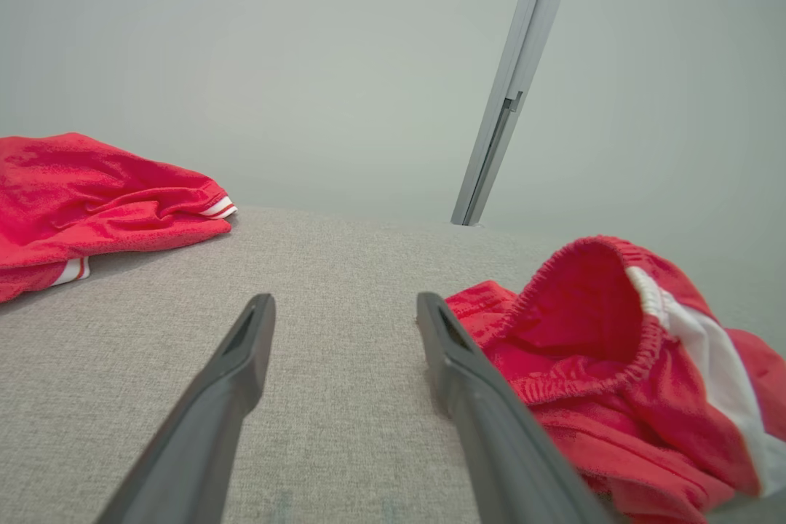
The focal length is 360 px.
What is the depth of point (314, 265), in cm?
31.3
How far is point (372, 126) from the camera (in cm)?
65.0
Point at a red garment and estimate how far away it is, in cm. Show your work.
Pixel: (657, 391)
Opposite edges: (553, 255), (738, 490)
Apparent span = √((738 - 553)² + (490 - 255)²) = 299 px
Actual span ≈ 13.3 cm
Distance = focal length · actual span / apparent span = 360 · 13.3 / 299 = 16.0 cm
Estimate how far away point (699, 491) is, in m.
0.14
